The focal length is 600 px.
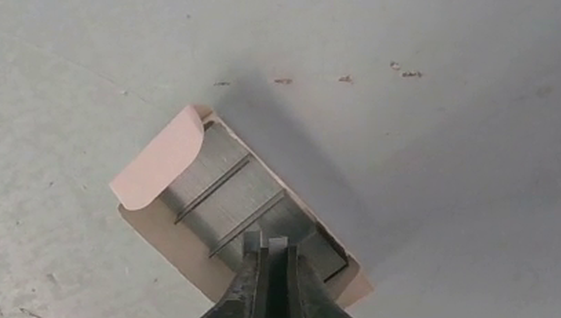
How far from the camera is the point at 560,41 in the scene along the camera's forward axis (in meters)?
0.146

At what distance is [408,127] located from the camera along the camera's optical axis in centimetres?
15.1

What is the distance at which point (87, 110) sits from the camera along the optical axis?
0.491 feet

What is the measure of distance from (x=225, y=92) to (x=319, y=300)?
0.206ft

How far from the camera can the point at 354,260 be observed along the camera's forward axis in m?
0.159

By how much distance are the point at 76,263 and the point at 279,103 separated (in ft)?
0.231

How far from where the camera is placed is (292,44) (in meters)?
0.146

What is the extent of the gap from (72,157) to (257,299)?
72 millimetres

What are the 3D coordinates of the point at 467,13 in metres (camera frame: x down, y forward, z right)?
(-0.035, 0.144, 0.045)

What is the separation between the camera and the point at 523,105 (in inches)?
5.90

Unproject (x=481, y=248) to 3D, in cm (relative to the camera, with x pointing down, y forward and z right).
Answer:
(2.4, 16.0, 5.5)

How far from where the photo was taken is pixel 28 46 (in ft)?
0.477

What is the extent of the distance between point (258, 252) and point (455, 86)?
64 mm

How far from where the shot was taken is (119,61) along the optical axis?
146 millimetres

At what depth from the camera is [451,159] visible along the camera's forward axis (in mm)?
153

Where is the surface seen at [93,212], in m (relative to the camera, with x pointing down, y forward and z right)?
(0.014, 0.157, -0.050)

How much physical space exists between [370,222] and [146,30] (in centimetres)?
7.5
